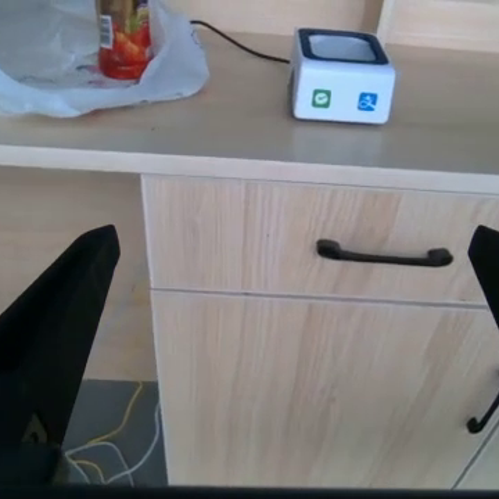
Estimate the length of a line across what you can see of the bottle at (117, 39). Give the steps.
Real span ≈ 5.5 cm
Edges: (99, 40), (149, 39)
Span in pixels = √((149 − 99)² + (40 − 39)²) = 50 px
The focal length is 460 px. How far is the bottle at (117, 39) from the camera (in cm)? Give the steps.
Depth = focal length × real span ÷ span in pixels = 460 × 5.5 ÷ 50 = 50.6 cm
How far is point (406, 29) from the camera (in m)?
0.786
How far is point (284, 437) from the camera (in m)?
0.646
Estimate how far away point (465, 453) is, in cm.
67.8
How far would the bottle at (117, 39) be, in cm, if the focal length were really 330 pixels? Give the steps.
Depth = focal length × real span ÷ span in pixels = 330 × 5.5 ÷ 50 = 36.3 cm
